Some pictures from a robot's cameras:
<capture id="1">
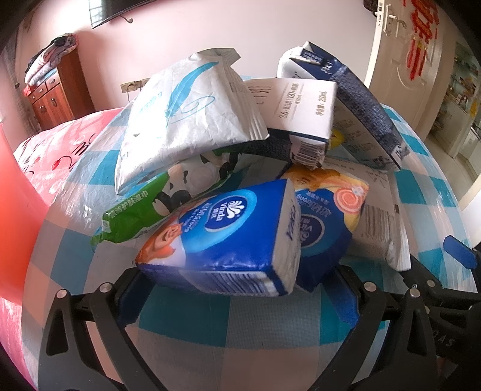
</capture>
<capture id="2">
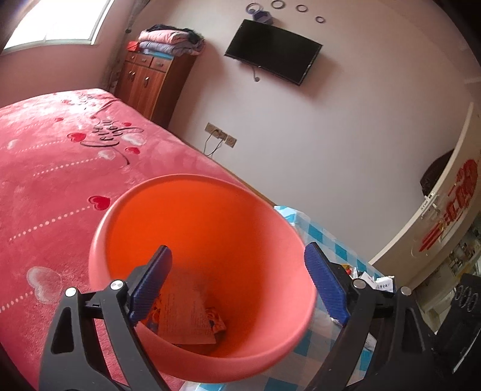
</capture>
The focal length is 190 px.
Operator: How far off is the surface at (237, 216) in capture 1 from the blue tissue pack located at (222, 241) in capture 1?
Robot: Estimated: 1.2 centimeters.
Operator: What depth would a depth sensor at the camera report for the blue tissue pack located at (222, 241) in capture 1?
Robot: That's 6.6 centimeters.
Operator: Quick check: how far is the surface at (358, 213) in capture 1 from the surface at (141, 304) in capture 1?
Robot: It comes to 12.2 centimeters.
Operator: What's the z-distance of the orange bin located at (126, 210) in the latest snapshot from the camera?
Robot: It's about 14.9 centimeters away.
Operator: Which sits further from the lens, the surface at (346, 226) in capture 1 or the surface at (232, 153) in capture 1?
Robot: It's the surface at (232, 153) in capture 1.
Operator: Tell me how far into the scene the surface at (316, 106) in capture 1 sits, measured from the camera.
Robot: Close to 8.9 centimeters.
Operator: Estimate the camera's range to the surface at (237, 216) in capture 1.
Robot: I'd say 7.2 centimeters.
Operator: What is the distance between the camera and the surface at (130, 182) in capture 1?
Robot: Roughly 12.0 centimeters.
